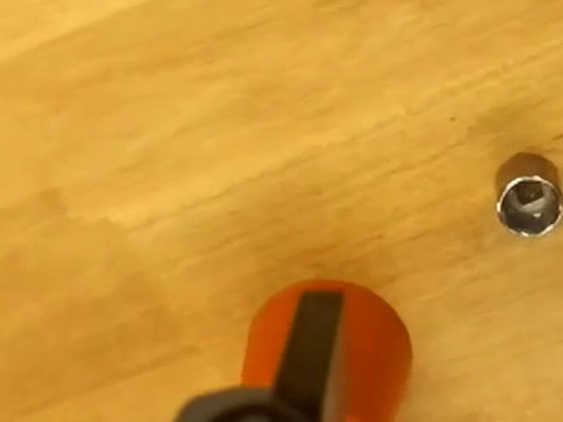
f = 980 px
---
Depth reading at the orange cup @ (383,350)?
The depth is 16.4in.
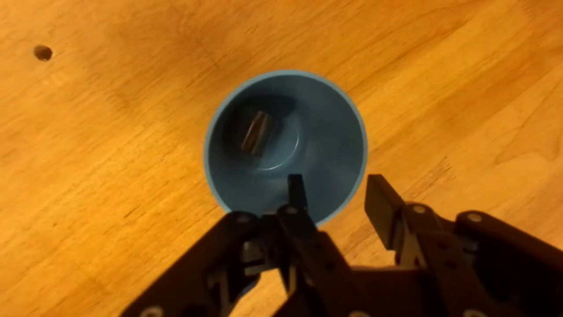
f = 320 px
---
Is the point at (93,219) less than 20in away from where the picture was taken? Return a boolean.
True
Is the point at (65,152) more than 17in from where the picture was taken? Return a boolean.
False
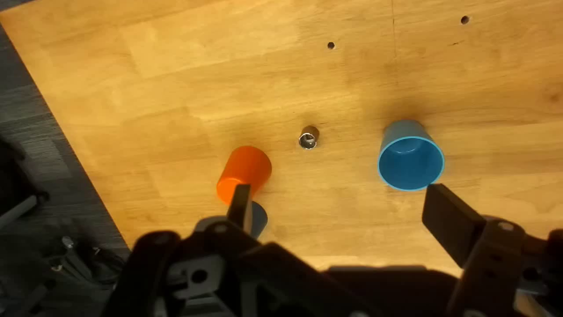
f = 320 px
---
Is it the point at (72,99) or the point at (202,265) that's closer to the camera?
The closer one is the point at (202,265).
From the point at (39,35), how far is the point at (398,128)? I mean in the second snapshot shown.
Estimated: 9.7in.
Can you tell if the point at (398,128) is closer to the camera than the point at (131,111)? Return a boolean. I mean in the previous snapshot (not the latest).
False
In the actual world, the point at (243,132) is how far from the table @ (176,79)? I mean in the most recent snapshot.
~5.2in
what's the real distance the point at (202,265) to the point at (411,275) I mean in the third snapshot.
About 2.6in, straight-line.
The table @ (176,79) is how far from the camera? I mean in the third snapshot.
20.1in or so.
